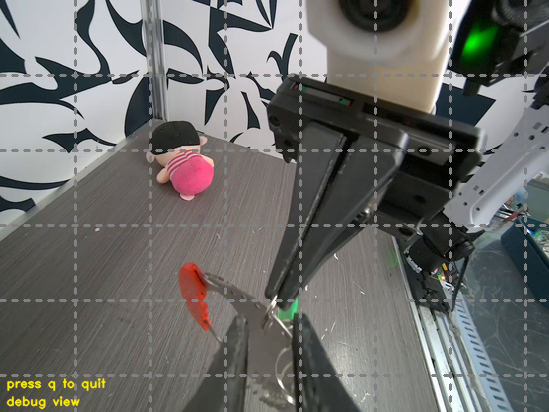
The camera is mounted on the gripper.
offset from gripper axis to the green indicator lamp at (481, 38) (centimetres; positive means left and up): -14, +11
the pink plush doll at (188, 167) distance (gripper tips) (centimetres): 44
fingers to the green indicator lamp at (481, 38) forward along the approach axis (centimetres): 11
